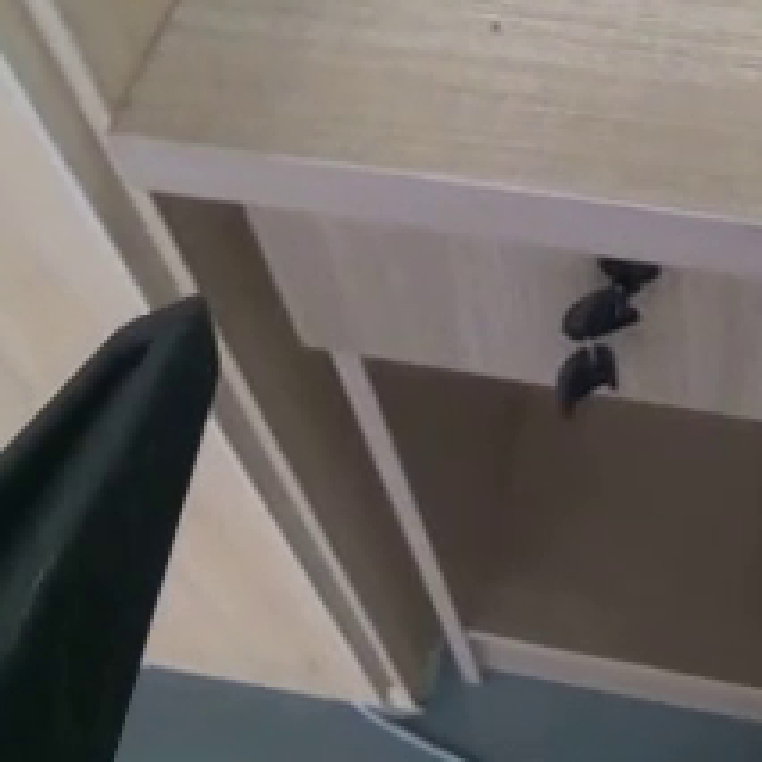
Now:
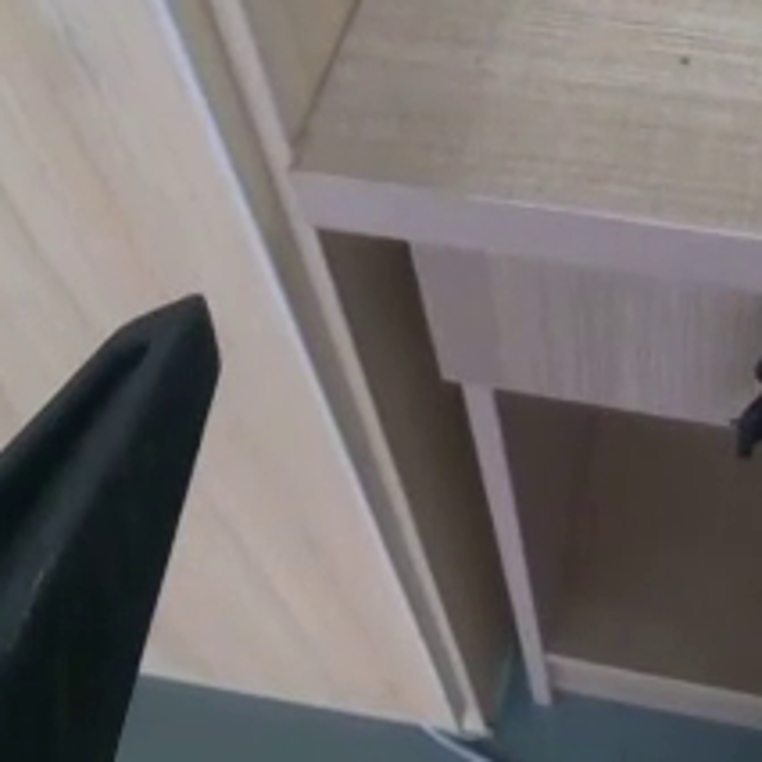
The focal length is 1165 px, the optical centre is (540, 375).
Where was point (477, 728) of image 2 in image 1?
[406, 705]
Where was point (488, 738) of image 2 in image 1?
[419, 716]
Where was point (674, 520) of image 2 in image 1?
[597, 500]
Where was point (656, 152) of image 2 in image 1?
[457, 112]
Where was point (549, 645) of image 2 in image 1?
[470, 622]
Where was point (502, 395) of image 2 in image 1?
[370, 362]
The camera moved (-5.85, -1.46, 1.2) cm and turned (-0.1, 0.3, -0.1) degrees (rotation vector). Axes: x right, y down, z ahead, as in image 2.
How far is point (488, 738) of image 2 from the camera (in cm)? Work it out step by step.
In image 1: (419, 716)
Lens distortion: small
Corrected for the turn = (419, 716) rotated by (0.1, -0.3, 0.1) degrees = (412, 714)
Shift in x = 412 - 488 = -76 px
Pixels from centre = 412 - 540 = -128 px
Depth = (focal length × move right - pixels from centre × move ahead) / shift = (1165 × (-5.85) - (-128) × 1.2) / (-76) = (-6815.25 - (-153.6)) / (-76) = -6661.65 / (-76) = 87.7 cm
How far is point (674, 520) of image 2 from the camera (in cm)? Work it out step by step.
In image 1: (597, 500)
Lens distortion: small
Corrected for the turn = (597, 500) rotated by (0.1, -0.3, 0.1) degrees = (591, 498)
Shift in x = 591 - 674 = -83 px
Pixels from centre = 591 - 540 = 51 px
Depth = (focal length × move right - pixels from centre × move ahead) / shift = (1165 × (-5.85) - 51 × 1.2) / (-83) = (-6815.25 - 61.2) / (-83) = -6876.45 / (-83) = 82.8 cm
